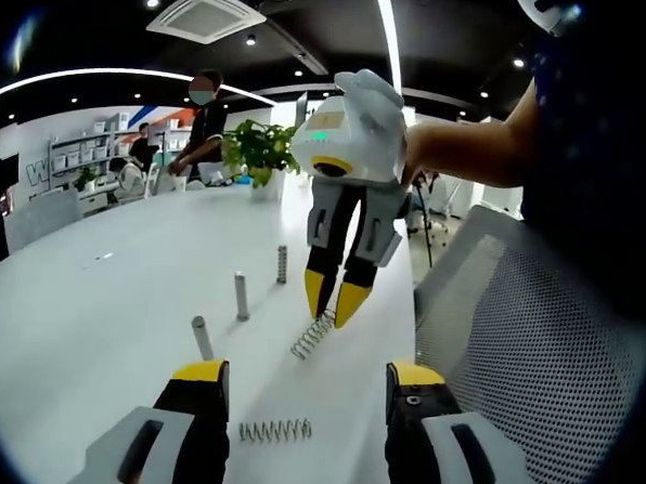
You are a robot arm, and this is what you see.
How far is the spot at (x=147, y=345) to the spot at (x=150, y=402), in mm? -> about 75 millimetres
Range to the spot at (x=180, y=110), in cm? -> about 392.2 centimetres
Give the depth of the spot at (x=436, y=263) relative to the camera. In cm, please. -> about 33.0 centimetres
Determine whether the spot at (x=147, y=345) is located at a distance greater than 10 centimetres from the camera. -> yes
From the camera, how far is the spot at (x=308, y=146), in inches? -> about 5.3 inches
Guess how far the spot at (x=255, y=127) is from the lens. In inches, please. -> about 30.5 inches
